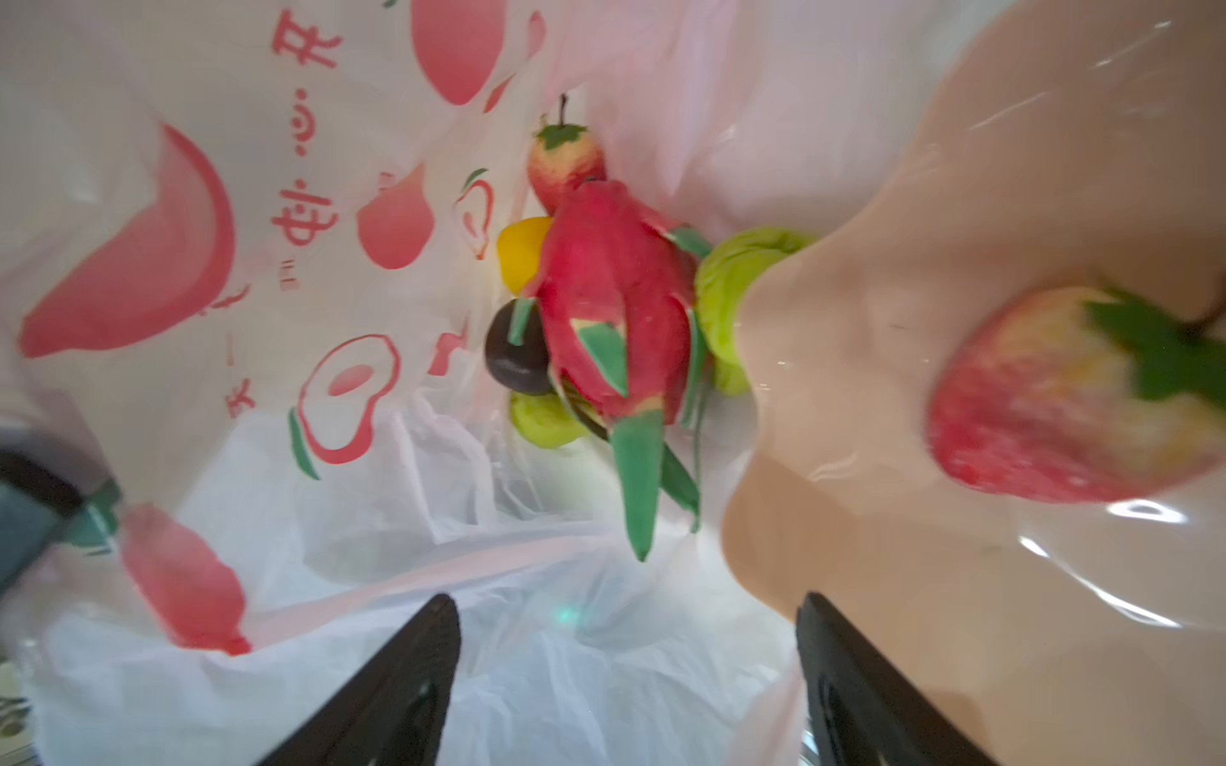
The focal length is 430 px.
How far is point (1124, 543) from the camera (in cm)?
14.1
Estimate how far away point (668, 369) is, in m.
0.222
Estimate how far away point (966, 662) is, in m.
0.166
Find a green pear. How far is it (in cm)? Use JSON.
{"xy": [726, 285], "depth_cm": 18.5}
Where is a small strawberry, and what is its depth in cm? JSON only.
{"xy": [562, 167], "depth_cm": 29.0}
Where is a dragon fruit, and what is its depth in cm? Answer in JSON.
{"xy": [617, 300], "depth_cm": 20.6}
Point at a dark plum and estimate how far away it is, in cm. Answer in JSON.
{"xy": [514, 360], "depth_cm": 27.6}
